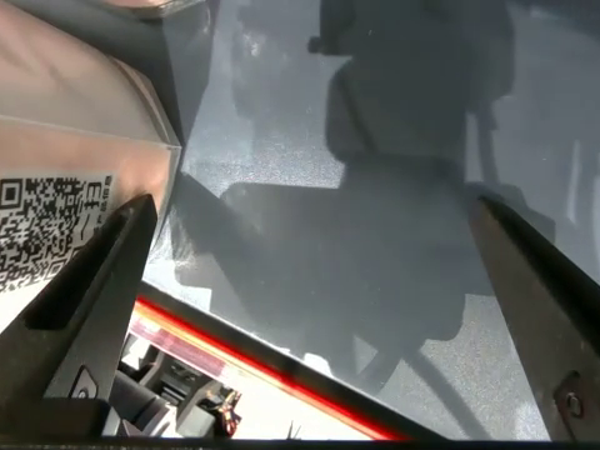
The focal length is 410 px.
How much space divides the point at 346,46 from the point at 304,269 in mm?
74

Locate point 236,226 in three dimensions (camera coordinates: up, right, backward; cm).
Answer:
(-0.1, -2.2, -14.2)

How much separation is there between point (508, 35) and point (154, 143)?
0.112m

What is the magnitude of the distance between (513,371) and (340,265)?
66mm

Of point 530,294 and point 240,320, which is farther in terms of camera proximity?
point 240,320

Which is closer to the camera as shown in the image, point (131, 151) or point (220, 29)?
point (131, 151)

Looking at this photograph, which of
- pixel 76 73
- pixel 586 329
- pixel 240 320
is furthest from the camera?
pixel 240 320

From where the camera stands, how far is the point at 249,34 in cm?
13.4

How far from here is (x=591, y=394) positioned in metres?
0.076

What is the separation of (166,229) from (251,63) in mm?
65

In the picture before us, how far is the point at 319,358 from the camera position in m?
0.145

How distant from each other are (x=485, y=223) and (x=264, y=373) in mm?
91

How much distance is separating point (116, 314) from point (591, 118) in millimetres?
145

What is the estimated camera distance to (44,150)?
0.084 meters

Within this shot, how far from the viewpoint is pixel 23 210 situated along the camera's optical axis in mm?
81

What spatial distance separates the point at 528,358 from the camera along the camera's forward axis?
0.320ft

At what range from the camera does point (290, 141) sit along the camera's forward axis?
0.137 metres

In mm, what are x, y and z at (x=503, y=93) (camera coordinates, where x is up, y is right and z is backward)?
(40, 62, -128)

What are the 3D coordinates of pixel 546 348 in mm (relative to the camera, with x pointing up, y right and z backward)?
(-26, 52, -89)

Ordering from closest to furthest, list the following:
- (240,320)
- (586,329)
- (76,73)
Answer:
(586,329), (76,73), (240,320)

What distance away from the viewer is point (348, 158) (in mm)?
135

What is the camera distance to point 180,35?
13.6 centimetres
